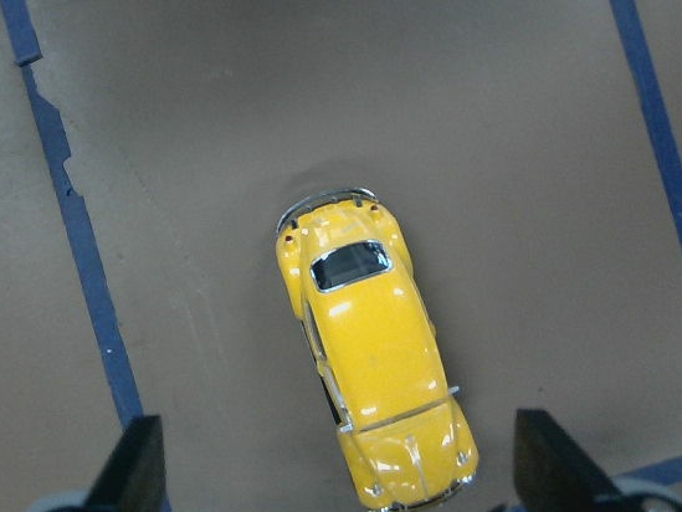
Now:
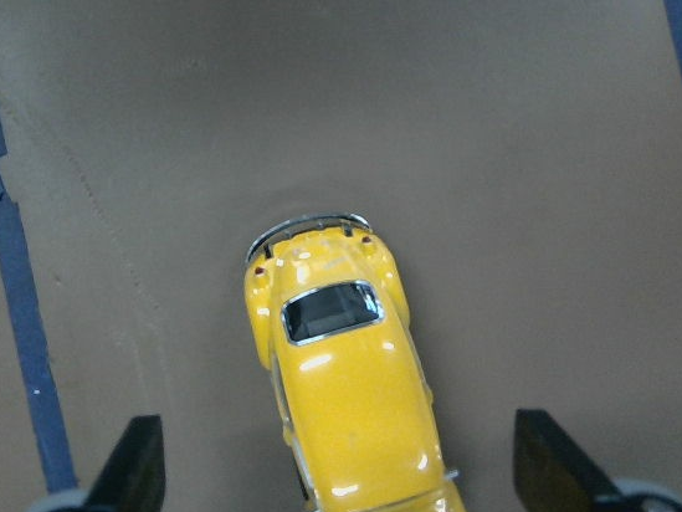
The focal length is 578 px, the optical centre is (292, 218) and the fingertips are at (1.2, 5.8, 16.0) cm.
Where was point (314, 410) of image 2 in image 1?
[342, 344]
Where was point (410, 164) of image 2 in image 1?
[406, 145]
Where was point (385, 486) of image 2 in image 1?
[401, 402]
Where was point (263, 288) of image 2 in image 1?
[293, 252]
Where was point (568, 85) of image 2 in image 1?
[533, 70]
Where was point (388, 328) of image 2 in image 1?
[396, 277]
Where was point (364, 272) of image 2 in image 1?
[374, 233]
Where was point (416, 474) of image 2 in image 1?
[426, 393]
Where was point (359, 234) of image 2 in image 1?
[368, 204]
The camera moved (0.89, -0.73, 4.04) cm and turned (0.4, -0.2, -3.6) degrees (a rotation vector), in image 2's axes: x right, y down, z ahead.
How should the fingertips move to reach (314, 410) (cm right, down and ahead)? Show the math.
Same point in image 1: (342, 344)
Lens distortion: small
Without the rotation = (342, 344) rotated by (-0.4, 0.2, 3.6) degrees = (336, 351)
Disparity in y = 351 - 410 = -59 px
Pixels from centre = 351 - 218 = 133 px
Depth = (focal length * move down - pixels from centre * move ahead) / disparity = (578 * (-0.73) - 133 * 4.04) / (-59) = (-421.94 - 537.32) / (-59) = -959.26 / (-59) = 16.3 cm
Right of the camera = (x - centre x) * depth / focal length = (314 - 292) * 16.3 / 578 = 0.6 cm
Down from the camera = (y - centre y) * depth / focal length = (410 - 218) * 16.3 / 578 = 5.4 cm
From the fingertips = (right, down, depth) - fingertips = (0.6, 5.4, 16.3) - (1.2, 5.8, 16.0) = (-0.6, -0.4, 0.3) cm
Is that point where the fingertips would close? yes
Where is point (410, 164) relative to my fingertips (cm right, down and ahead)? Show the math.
Same point in image 1: (406, 145)
Lens distortion: small
Without the rotation = (406, 145) rotated by (-0.4, 0.2, 3.6) degrees = (412, 156)
Disparity in y = 156 - 164 = -8 px, too small to triangulate
Depth by eye ≈ 19.5 cm
Right of the camera = (x - centre x) * depth / focal length = (410 - 292) * 19.5 / 578 = 4.0 cm
Down from the camera = (y - centre y) * depth / focal length = (164 - 218) * 19.5 / 578 = -1.8 cm
From the fingertips = (right, down, depth) - fingertips = (4.0, -1.8, 19.5) - (1.2, 5.8, 16.0) = (2.8, -7.6, 3.5) cm
Is that point where the fingertips would close? no
